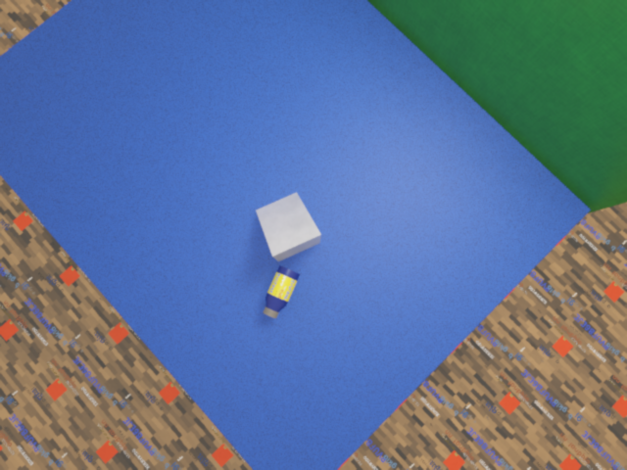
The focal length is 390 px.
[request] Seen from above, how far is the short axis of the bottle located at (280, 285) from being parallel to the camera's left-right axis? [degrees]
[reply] 23°
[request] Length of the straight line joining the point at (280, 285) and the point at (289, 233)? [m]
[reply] 0.109 metres
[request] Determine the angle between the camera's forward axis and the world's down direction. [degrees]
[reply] 8°
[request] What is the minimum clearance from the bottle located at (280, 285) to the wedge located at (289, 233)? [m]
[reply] 0.011 metres
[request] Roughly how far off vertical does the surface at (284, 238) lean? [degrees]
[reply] 45°
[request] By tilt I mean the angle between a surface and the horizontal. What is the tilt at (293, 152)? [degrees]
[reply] 0°
